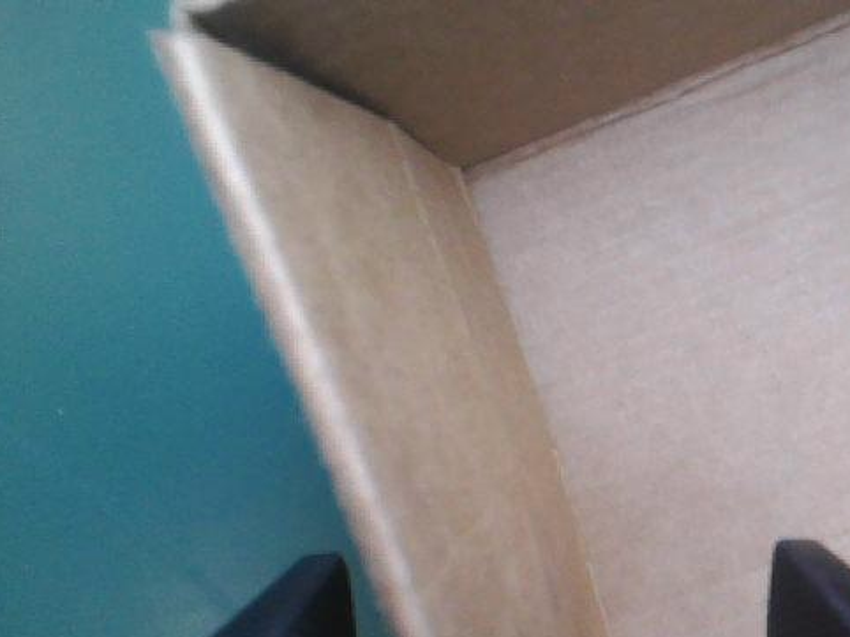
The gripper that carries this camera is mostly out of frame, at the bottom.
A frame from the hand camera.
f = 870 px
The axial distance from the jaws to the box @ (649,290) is 3 inches.
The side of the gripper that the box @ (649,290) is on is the right.
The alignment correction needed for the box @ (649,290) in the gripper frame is 1 inch to the right and 1 inch up.
